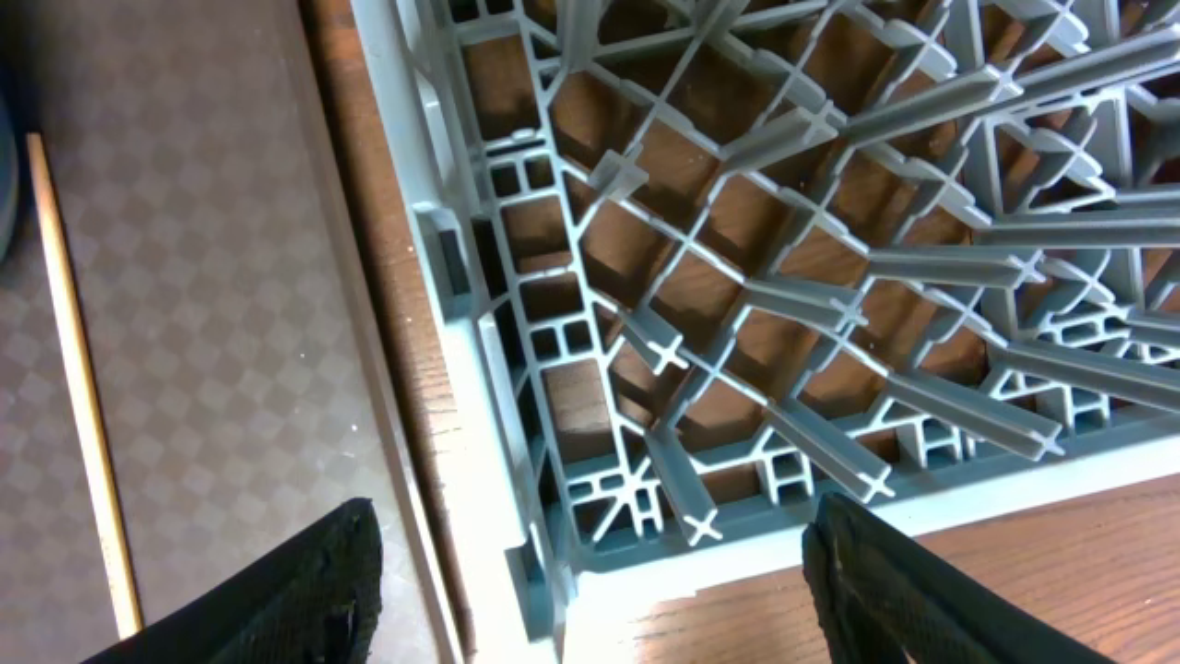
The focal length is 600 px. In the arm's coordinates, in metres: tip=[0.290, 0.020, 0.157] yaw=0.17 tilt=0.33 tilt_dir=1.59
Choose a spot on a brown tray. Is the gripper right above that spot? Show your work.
Brown tray: at (220, 277)
Going straight down, the gripper lands at: (566, 373)
Gap right in the picture: about -0.144 m
Gap up in the picture: about 0.041 m
Picture right, in the arm's axes = (cos(yaw), sin(yaw)) = (cos(0.17), sin(0.17)) = (0.986, 0.169)
Picture up, in the arm's axes = (-sin(yaw), cos(yaw)) = (-0.169, 0.986)
Move = gap right * picture right + gap up * picture up = -0.144 * (0.986, 0.169) + 0.041 * (-0.169, 0.986) = (-0.149, 0.016) m
Goal = tip + move = (0.290, 0.020) + (-0.149, 0.016) = (0.141, 0.036) m
Distance to move = sqrt((-0.149)^2 + 0.016^2) = 0.150 m
Lined up (within 0.02 m)? 0.150 >= 0.02, so no
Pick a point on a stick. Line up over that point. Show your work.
Stick: at (83, 406)
Going straight down, the gripper lands at: (566, 373)
Gap right in the picture: about -0.205 m
Gap up in the picture: about -0.014 m
Picture right, in the arm's axes = (cos(yaw), sin(yaw)) = (cos(0.17), sin(0.17)) = (0.986, 0.169)
Picture up, in the arm's axes = (-sin(yaw), cos(yaw)) = (-0.169, 0.986)
Move = gap right * picture right + gap up * picture up = -0.205 * (0.986, 0.169) + (-0.014) * (-0.169, 0.986) = (-0.200, -0.048) m
Goal = tip + move = (0.290, 0.020) + (-0.200, -0.048) = (0.090, -0.028) m
Distance to move = sqrt((-0.200)^2 + (-0.048)^2) = 0.206 m
Already lined up (within 0.02 m)? 0.206 >= 0.02, so no
